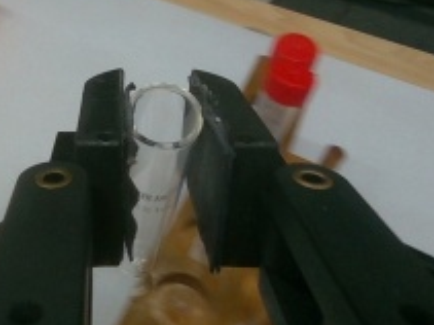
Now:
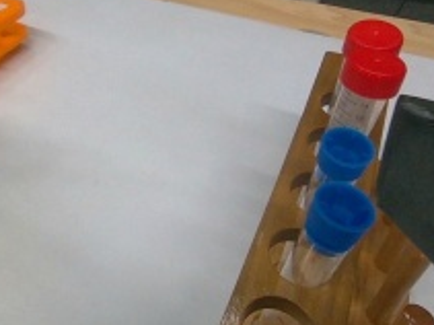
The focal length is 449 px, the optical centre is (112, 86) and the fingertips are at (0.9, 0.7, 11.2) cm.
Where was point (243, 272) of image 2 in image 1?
[159, 250]
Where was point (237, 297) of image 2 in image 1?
[153, 271]
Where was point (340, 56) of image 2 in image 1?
[268, 61]
